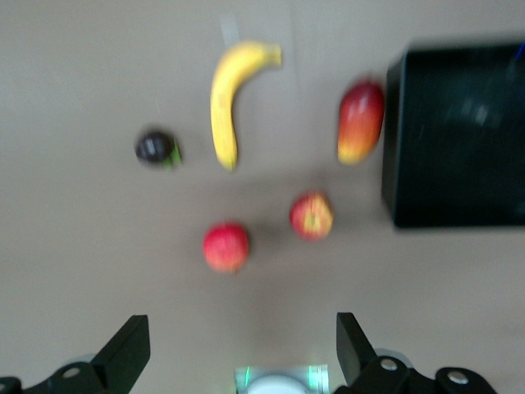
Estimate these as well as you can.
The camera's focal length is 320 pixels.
### Starting your eye at the apple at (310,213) in the image and moving it to the small plain red fruit at (225,244), does your gaze move right or left?
left

### If the small plain red fruit at (225,244) tows the apple behind it, which way is the pair heading in the image, left or right?
left

### If the items were listed from top to bottom as they appear in the image, would the banana come before the small plain red fruit at (225,244)?
yes

